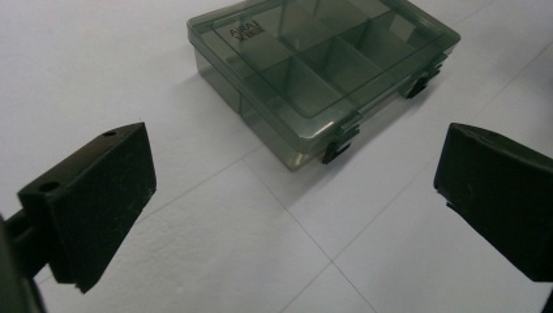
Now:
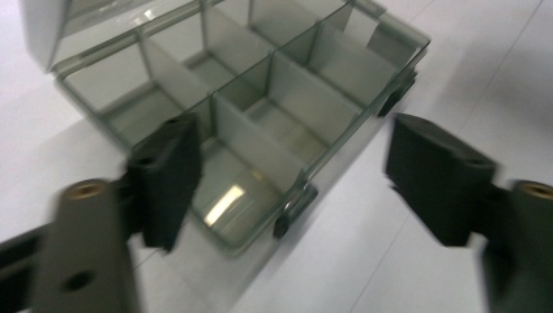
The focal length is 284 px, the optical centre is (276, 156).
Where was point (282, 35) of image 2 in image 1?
[338, 30]
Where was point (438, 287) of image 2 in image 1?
[442, 217]
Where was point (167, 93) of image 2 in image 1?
[251, 61]
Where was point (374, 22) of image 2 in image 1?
[413, 25]
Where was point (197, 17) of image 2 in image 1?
[279, 9]
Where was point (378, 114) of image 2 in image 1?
[407, 95]
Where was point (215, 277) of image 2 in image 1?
[281, 182]
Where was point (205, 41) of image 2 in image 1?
[280, 29]
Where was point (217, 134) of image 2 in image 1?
[286, 92]
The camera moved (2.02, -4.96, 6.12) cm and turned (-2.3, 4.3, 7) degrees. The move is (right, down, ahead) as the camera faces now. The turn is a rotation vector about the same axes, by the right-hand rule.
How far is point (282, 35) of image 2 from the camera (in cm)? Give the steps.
Same point in image 1: (338, 30)
Lens distortion: small
With the camera's turn undone = (338, 30) rotated by (2.3, -4.3, -7) degrees = (300, 12)
Shift in y = 12 - 35 = -23 px
Pixels from centre = 12 - 156 = -144 px
Depth = (focal length * move down - pixels from centre * move ahead) / shift = (284 * (-4.96) - (-144) * 6.12) / (-23) = (-1408.64 - (-881.28)) / (-23) = -527.36 / (-23) = 22.9 cm
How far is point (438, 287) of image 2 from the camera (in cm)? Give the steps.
Same point in image 1: (442, 217)
Lens distortion: small
With the camera's turn undone = (442, 217) rotated by (2.3, -4.3, -7) degrees = (419, 185)
Shift in y = 185 - 287 = -102 px
Pixels from centre = 185 - 156 = 29 px
Depth = (focal length * move down - pixels from centre * move ahead) / shift = (284 * (-4.96) - 29 * 6.12) / (-102) = (-1408.64 - 177.48) / (-102) = -1586.12 / (-102) = 15.6 cm
